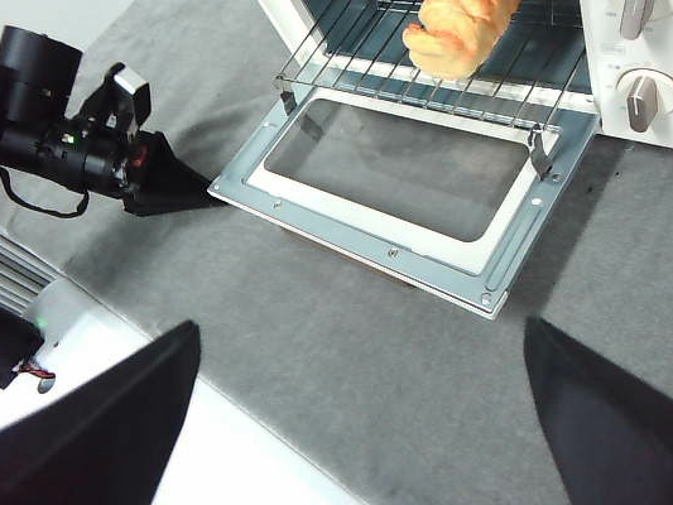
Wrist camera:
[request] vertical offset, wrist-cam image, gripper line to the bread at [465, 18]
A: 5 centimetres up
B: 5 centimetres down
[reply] A
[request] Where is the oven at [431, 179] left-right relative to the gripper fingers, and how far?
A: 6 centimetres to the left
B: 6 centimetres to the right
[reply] B
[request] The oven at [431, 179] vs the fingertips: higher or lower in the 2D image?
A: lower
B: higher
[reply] B
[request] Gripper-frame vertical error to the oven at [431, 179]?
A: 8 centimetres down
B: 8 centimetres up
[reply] A
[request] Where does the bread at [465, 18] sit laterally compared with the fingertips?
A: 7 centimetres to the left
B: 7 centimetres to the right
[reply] B
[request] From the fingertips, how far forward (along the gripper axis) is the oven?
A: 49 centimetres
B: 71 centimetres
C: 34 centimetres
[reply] C
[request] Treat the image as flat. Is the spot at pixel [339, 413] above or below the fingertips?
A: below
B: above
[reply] A
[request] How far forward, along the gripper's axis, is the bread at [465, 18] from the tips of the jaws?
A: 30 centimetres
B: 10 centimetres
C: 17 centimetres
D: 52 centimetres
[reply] A
